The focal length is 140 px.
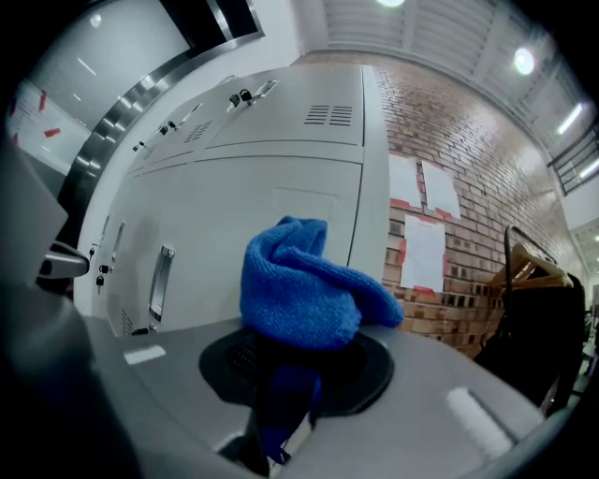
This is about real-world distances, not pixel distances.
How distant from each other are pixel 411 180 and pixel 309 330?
31.71 inches

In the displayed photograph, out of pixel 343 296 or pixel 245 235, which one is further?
pixel 245 235

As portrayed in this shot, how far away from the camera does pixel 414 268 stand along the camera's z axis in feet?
1.525

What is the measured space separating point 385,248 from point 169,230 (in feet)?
0.881

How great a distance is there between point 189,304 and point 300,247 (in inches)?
5.80

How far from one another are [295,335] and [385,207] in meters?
0.127

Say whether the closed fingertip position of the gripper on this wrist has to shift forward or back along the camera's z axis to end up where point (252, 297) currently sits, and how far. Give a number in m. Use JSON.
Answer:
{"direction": "back", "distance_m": 0.033}

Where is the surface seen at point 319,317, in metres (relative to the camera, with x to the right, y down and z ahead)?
(0.010, 0.040, 0.066)

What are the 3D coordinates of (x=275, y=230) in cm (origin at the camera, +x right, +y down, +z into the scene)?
(-1.7, -0.6, 9.6)

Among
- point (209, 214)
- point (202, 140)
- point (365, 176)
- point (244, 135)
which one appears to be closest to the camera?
point (365, 176)

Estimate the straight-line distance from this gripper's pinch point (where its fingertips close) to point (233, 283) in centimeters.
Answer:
6.1

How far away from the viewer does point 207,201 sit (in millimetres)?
161

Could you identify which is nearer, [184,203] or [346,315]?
[346,315]

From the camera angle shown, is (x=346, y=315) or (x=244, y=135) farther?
(x=244, y=135)

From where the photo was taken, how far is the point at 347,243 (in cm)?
11.7

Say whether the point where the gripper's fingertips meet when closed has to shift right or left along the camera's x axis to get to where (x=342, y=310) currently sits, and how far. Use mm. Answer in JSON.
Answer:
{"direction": "right", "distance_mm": 29}

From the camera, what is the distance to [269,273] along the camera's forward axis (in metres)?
0.073

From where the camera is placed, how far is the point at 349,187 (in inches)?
5.16

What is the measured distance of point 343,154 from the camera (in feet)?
0.471

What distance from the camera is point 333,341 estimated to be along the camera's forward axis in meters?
0.061

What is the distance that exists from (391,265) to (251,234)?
1.786 ft

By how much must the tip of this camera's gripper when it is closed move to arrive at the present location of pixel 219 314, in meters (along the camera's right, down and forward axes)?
(-0.073, 0.022, 0.013)

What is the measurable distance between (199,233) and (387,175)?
0.726 ft

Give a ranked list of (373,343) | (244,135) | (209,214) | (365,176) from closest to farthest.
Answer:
(373,343), (365,176), (209,214), (244,135)

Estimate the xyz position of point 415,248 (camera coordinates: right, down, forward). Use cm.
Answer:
(46.8, 3.6, 48.3)

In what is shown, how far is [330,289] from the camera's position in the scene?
73 mm

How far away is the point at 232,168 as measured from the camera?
168 millimetres
